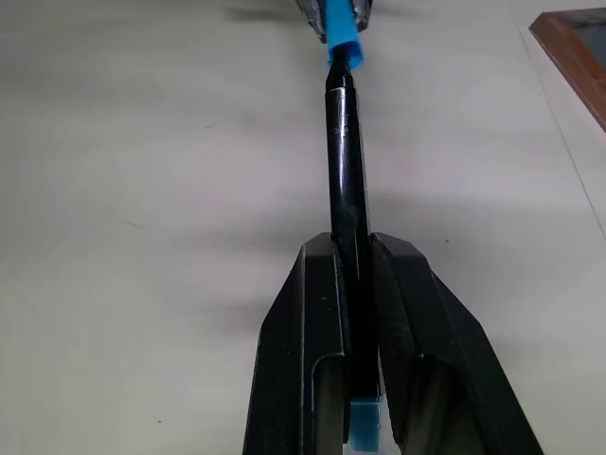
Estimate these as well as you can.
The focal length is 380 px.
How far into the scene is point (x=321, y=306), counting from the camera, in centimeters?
It's 6.7 centimeters away.
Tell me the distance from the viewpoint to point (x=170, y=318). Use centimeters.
Point (x=170, y=318) sits about 16.6 centimeters away.
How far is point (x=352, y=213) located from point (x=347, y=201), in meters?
The distance is about 0.004 meters.
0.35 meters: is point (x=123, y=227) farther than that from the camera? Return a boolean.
false
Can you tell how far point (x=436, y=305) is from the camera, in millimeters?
About 65 millimeters from the camera.
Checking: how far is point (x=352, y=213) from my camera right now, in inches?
Approximately 3.8 inches.
